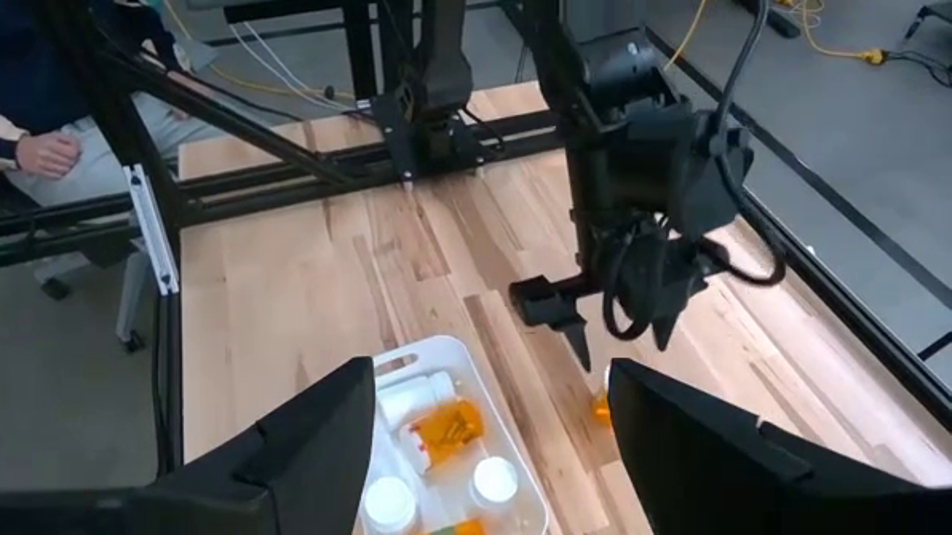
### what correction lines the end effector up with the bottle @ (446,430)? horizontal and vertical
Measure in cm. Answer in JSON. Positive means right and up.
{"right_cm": -1.4, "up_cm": -24.2}

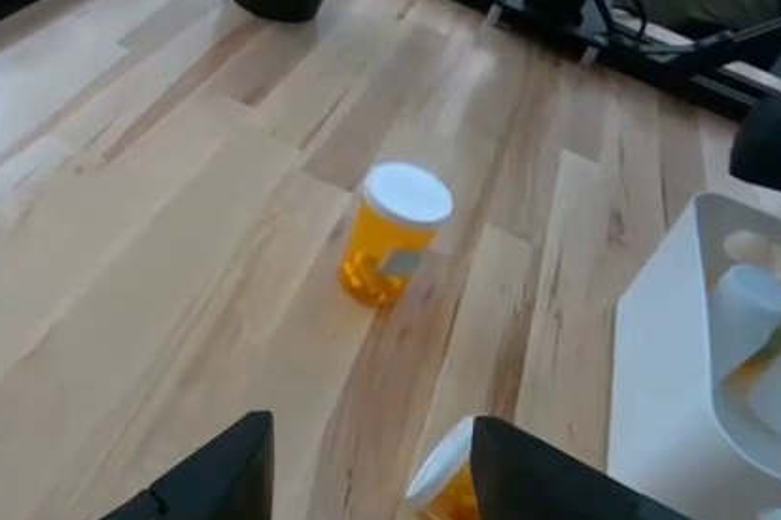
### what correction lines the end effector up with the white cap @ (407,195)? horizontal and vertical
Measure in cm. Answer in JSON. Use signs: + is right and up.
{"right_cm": 2.9, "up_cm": 2.0}

